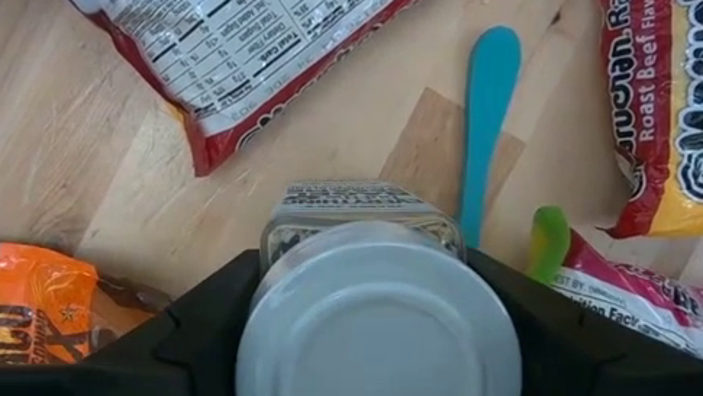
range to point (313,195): 12 cm.
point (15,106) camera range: 16 cm.
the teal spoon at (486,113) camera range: 19 cm.
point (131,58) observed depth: 15 cm.
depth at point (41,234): 17 cm.
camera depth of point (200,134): 16 cm.
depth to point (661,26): 17 cm.
